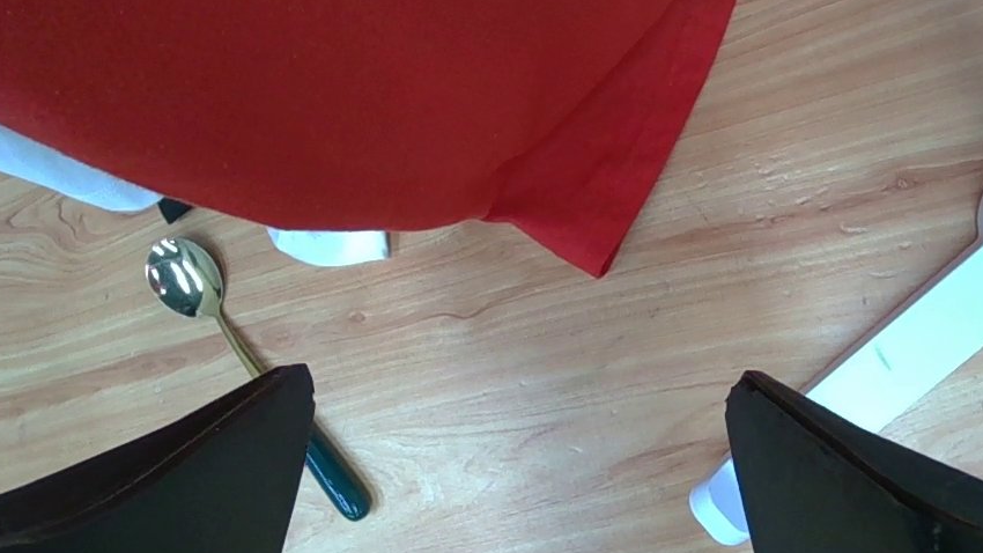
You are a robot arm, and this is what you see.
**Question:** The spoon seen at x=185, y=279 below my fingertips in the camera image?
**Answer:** no

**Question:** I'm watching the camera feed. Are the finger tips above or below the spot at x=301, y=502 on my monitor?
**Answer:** above

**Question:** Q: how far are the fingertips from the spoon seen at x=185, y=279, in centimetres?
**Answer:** 30.9 cm

